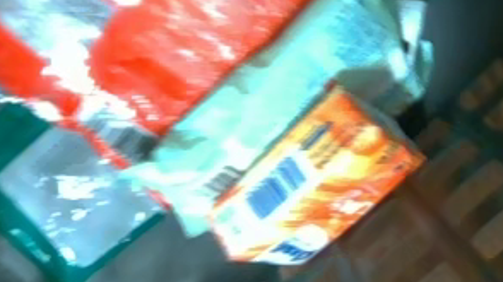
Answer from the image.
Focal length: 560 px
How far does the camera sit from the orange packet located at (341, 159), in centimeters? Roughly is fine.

Roughly 21 centimeters from the viewpoint.

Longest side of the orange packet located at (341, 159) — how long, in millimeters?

Best guess, 78 millimeters.

